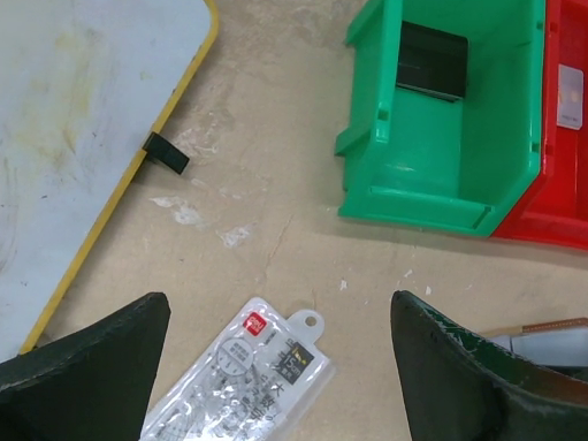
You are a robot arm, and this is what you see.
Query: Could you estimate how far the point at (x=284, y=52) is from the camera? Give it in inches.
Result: The depth is 13.5 inches.
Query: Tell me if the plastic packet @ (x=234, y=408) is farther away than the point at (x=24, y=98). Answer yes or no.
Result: Yes
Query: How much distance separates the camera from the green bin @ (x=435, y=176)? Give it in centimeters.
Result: Its depth is about 36.4 centimeters.
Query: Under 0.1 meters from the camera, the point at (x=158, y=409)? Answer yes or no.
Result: No
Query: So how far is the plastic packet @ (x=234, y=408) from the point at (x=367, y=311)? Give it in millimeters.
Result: Just about 118 millimeters.
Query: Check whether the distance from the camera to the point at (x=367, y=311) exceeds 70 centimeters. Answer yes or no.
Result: No
